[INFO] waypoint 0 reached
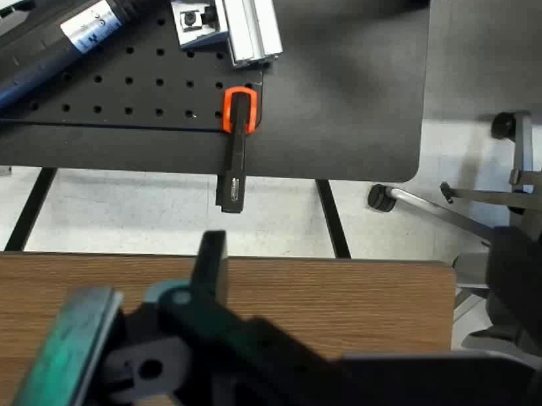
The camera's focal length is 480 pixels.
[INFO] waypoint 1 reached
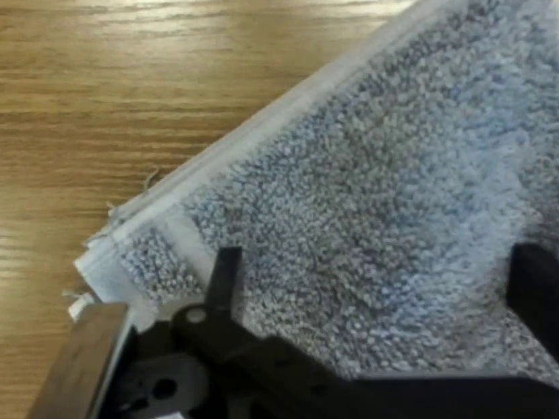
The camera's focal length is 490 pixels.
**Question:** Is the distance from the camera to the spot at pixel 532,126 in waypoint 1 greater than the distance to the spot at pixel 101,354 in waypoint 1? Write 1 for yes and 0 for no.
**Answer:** 1

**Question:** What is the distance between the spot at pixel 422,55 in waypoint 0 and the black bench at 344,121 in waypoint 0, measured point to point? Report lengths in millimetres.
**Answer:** 112

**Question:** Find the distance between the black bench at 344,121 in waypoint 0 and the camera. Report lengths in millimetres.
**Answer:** 517

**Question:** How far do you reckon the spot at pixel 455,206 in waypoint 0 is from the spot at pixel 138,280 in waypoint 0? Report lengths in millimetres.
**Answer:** 1043

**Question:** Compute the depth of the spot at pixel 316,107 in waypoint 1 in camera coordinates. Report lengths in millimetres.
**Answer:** 156

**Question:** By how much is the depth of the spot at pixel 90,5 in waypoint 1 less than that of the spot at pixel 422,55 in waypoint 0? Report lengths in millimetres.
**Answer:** 346

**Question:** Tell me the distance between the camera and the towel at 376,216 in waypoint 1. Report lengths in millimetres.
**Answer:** 161

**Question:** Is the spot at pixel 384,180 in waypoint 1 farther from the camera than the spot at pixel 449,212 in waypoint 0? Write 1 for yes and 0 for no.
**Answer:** 0

